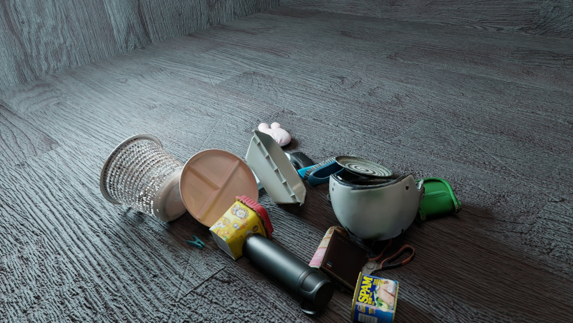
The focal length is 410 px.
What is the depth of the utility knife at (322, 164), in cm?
130.9
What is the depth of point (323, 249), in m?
0.928
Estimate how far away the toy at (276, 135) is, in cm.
148.8
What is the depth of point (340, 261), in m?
0.907
